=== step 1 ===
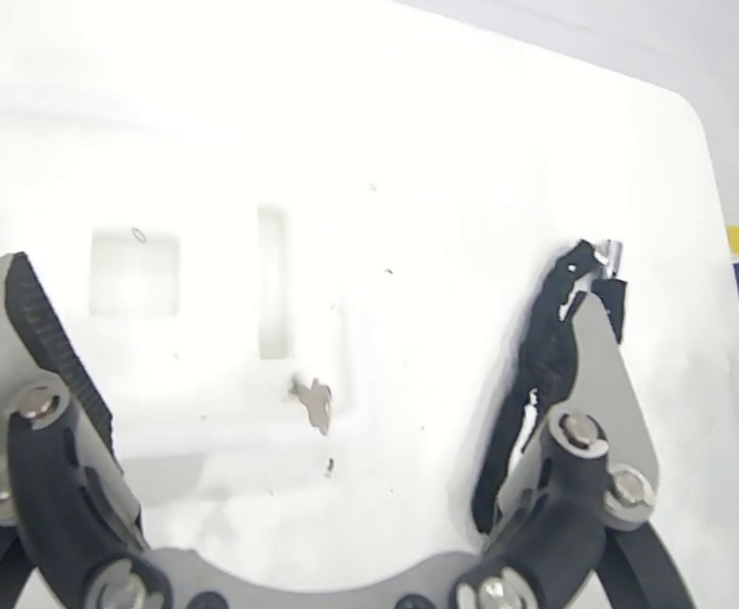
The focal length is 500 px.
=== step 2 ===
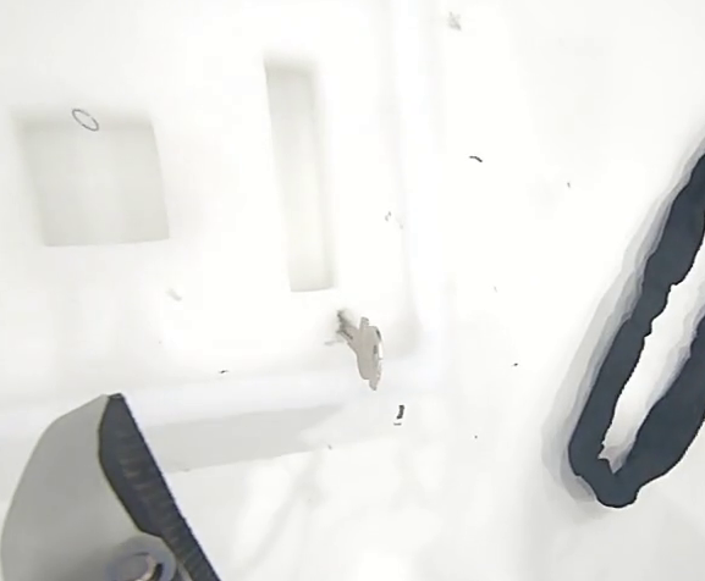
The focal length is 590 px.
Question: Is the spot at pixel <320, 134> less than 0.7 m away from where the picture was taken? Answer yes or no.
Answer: Yes

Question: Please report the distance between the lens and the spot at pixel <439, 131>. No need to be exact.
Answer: Approx. 0.33 m

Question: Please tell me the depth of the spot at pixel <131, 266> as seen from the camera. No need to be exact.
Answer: Approx. 0.28 m

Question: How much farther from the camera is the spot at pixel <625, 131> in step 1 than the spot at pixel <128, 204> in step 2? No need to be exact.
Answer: 0.27 m

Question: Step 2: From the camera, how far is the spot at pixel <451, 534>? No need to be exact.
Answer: Approx. 0.33 m

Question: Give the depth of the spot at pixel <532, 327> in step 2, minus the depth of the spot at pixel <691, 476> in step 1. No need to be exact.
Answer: -0.16 m

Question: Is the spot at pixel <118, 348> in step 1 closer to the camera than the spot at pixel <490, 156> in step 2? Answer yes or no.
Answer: Yes

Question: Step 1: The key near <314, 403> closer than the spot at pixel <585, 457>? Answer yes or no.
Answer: No

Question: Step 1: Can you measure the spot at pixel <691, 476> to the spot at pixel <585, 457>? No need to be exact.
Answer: Approx. 0.51 m

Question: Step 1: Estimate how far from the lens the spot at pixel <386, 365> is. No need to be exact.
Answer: Approx. 0.36 m

